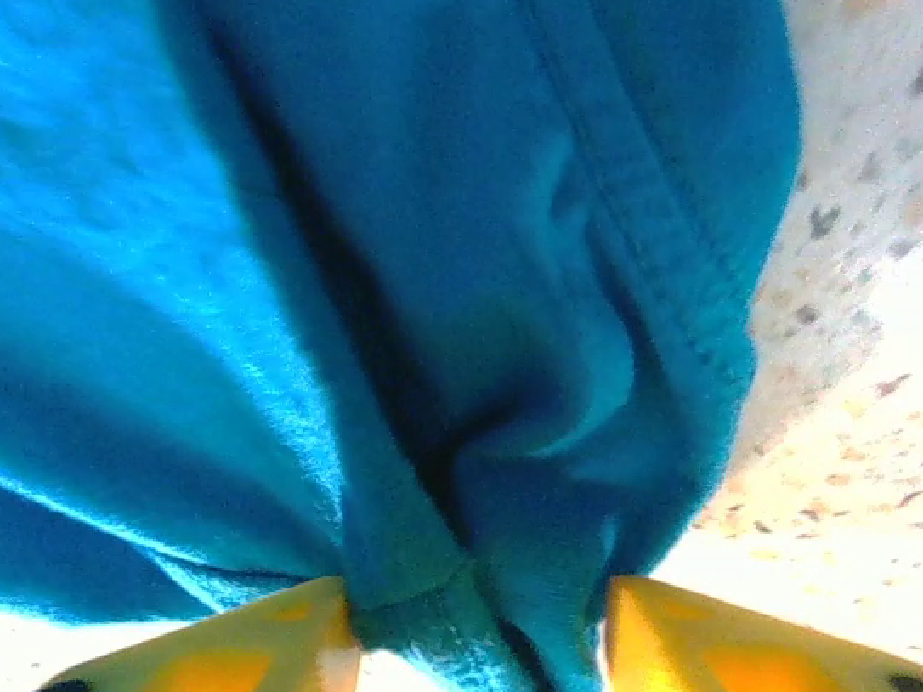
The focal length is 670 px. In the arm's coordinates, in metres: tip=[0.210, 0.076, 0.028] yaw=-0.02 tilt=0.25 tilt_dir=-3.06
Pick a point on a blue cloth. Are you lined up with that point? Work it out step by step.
Blue cloth: pixel (344, 262)
Going straight down, the gripper lands at: (483, 611)
Error right in the image ≈ -0.021 m
Error up in the image ≈ 0.046 m
Image right, in the arm's axes = (cos(yaw), sin(yaw)) = (cos(-0.02), sin(-0.02)) = (1.000, -0.020)
Image up, in the arm's axes = (-sin(yaw), cos(yaw)) = (0.020, 1.000)
Move = error right * image right + error up * image up = -0.021 * (1.000, -0.020) + 0.046 * (0.020, 1.000) = (-0.020, 0.046) m
Goal = tip + move = (0.210, 0.076) + (-0.020, 0.046) = (0.190, 0.122) m
Length of the move = sqrt((-0.020)^2 + 0.046^2) = 0.050 m
Lined up (within 0.02 m)? 0.050 >= 0.02, so no
